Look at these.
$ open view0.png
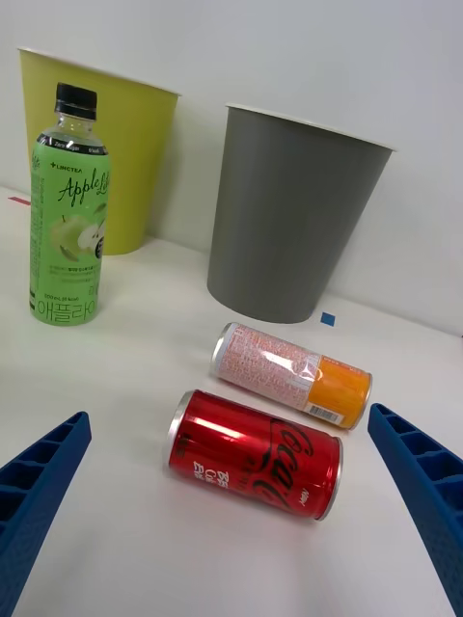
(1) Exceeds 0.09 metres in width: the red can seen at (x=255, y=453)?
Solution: No
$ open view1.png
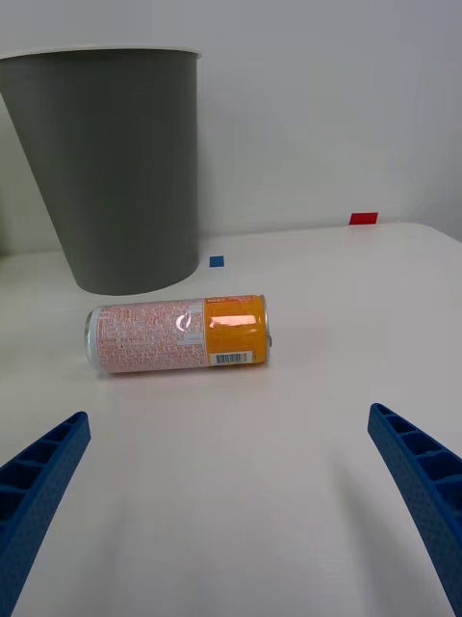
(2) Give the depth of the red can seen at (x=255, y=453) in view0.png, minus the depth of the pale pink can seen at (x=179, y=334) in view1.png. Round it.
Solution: -0.05 metres
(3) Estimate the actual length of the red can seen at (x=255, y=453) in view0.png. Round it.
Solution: 0.10 metres
